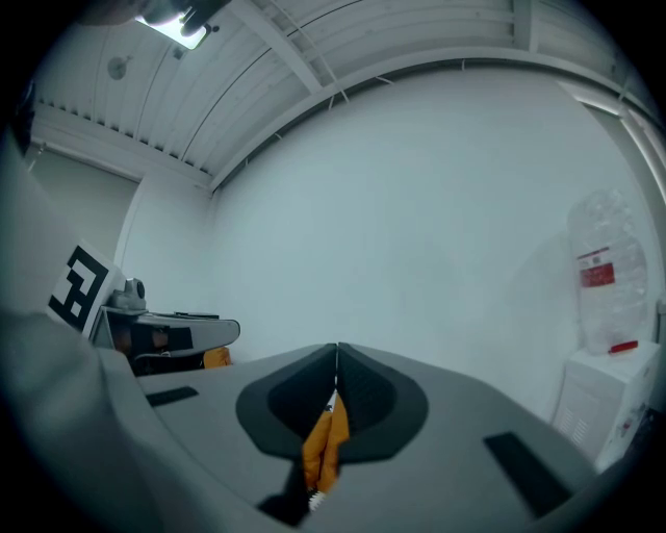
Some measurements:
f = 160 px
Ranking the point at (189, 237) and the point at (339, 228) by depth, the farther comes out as the point at (189, 237).
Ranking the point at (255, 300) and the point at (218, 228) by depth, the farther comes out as the point at (218, 228).
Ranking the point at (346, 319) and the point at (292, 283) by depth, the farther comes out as the point at (292, 283).
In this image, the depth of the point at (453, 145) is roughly 0.51 m.
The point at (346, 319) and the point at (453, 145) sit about 0.93 m from each other.
